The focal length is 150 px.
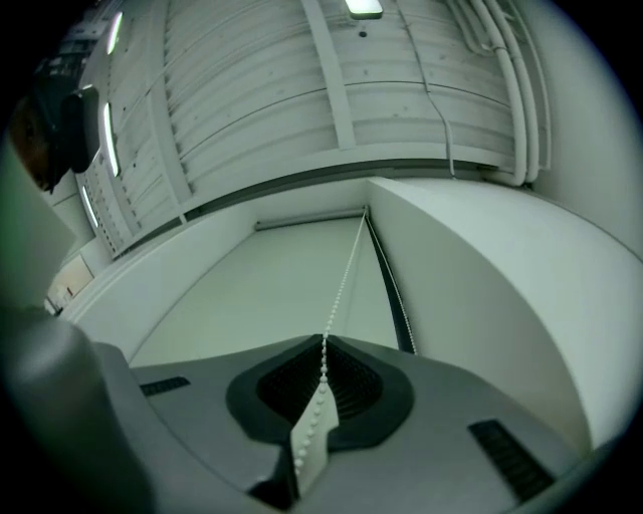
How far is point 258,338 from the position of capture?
312mm

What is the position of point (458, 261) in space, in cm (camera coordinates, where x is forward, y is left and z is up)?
(13.7, -15.0, -0.2)

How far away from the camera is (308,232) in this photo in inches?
31.61

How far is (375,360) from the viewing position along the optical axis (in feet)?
0.226

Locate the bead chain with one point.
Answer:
[342, 281]

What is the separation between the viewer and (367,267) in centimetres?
47.4

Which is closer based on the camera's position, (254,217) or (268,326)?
(268,326)

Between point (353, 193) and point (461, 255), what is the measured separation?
32.94 inches

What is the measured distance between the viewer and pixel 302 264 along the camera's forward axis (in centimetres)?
54.8

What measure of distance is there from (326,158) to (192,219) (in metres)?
1.478

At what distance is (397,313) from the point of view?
0.318 m

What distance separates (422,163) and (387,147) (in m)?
0.355

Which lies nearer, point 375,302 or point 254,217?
point 375,302

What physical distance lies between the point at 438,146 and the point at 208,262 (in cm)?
151.3

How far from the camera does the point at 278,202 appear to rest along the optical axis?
954 millimetres

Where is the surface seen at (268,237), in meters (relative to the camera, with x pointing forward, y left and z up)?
(0.854, 0.323, 0.129)

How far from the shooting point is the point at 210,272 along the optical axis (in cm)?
62.4
